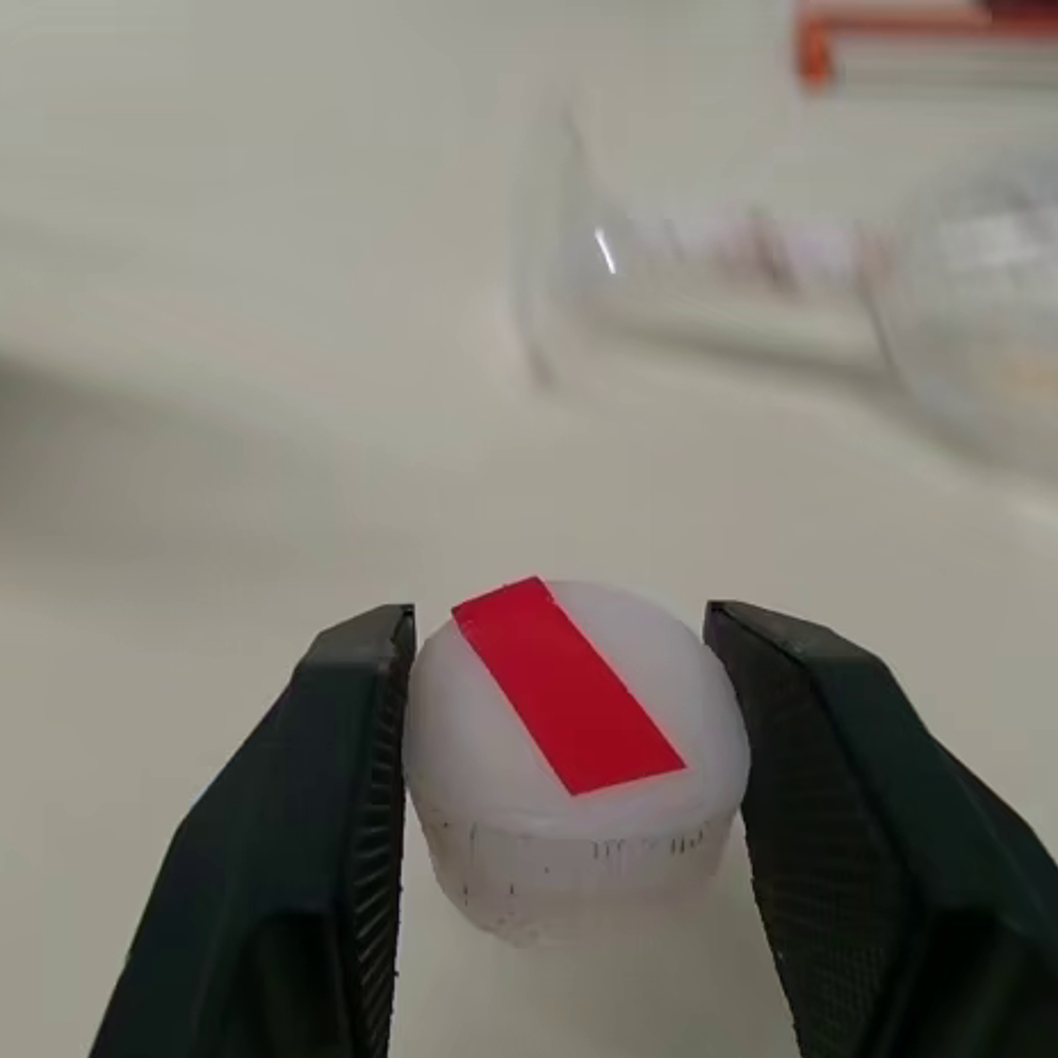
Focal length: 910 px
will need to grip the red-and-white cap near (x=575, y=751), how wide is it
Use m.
About 0.032 meters
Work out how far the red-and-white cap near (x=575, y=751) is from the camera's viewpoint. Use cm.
About 7.7 centimeters
